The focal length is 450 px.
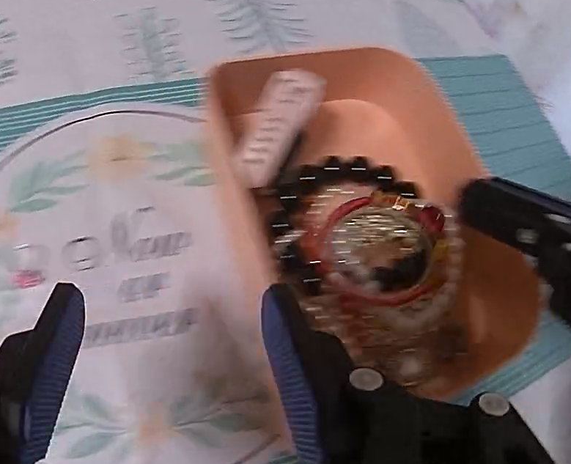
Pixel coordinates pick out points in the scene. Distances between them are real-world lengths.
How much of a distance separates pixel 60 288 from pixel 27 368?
34mm

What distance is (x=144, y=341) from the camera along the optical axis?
190 mm

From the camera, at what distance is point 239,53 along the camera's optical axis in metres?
0.268

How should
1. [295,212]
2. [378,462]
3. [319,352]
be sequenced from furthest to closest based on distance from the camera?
[295,212], [319,352], [378,462]

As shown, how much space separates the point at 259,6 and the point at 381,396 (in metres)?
0.284

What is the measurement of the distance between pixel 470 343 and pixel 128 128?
0.218 metres

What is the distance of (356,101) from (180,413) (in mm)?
202

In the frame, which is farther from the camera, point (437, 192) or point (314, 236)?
point (437, 192)

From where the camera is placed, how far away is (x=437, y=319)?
8.34 inches

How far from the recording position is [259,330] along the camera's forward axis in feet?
0.676

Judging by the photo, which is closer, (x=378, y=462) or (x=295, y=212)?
(x=378, y=462)

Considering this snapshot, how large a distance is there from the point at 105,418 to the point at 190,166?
13.3 cm

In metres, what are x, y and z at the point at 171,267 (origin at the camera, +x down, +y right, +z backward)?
(0.017, -0.053, -0.207)

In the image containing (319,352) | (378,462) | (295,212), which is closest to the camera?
(378,462)

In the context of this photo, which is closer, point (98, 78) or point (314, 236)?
point (314, 236)

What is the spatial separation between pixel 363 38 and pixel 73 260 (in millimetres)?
245

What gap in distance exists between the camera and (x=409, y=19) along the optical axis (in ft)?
1.072

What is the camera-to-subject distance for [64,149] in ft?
0.706

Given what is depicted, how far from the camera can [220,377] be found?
0.634 ft

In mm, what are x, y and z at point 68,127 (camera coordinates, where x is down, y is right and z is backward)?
(-56, -117, -221)

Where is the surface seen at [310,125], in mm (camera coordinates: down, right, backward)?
(-60, 15, -255)

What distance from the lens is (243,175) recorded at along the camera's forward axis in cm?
18.7

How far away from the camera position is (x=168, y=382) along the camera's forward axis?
0.612 feet
